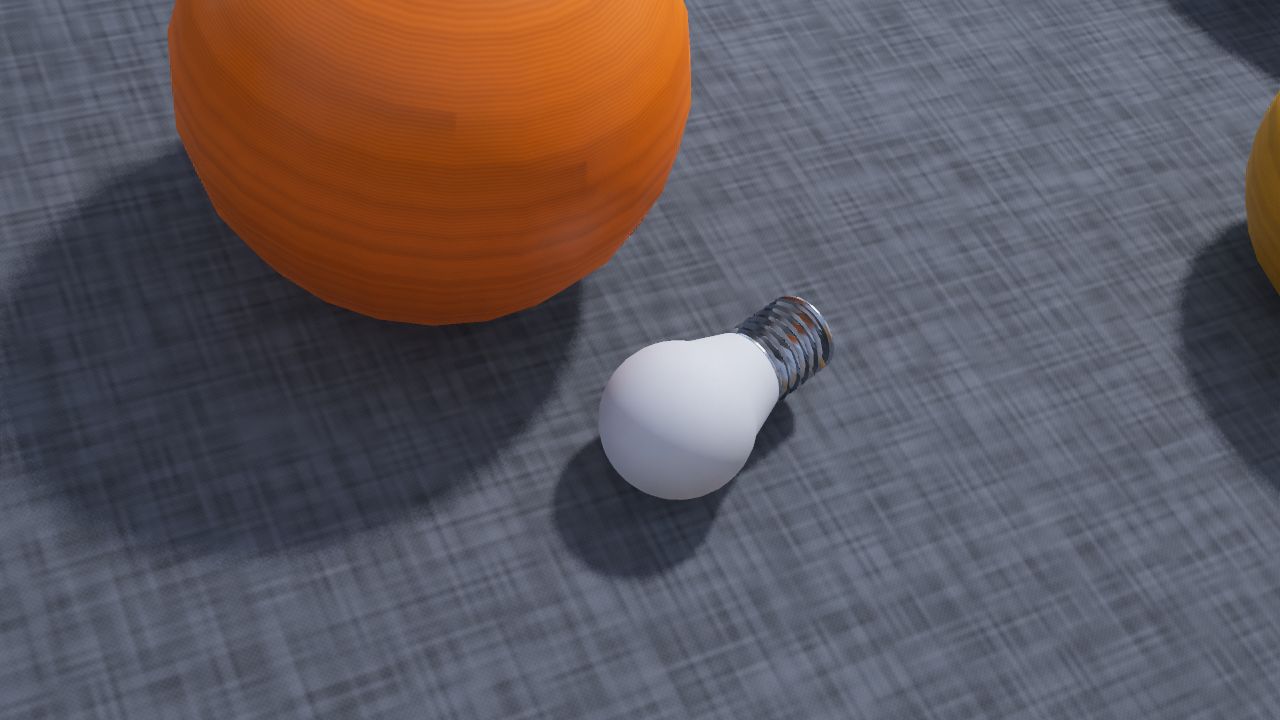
Operator: What's the depth to the bulb at 707,399?
Robot: The bulb at 707,399 sits about 23.4 cm away.
Operator: distance the bulb at 707,399 and point 546,137
Robot: Roughly 4.6 cm.
Operator: Point 1019,688: less than 10 cm from camera? Answer yes or no.
Robot: No.
Operator: Does point 424,307 sit beyond the 10 cm mark from the camera? Answer yes or no.
Robot: Yes.
Operator: Could you tell me how far apart point 208,366 and point 1019,688 really are?
Robot: Somewhere around 13.4 cm.
Operator: Does point 293,217 lie farther from the camera than point 826,342? Answer yes or no.
Robot: No.
Operator: Point 826,342 is how far from point 293,217?
Robot: I get 8.6 cm.
